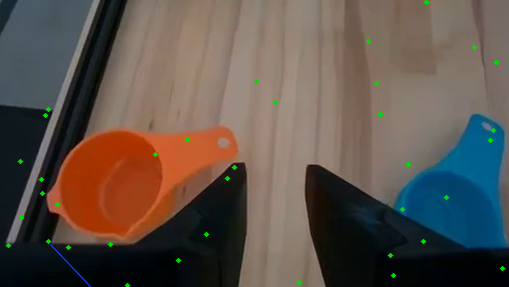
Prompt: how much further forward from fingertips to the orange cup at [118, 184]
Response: Approximately 17.5cm

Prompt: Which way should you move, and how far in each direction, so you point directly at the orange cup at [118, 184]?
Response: Left: 13.2cm and down: 10.2cm

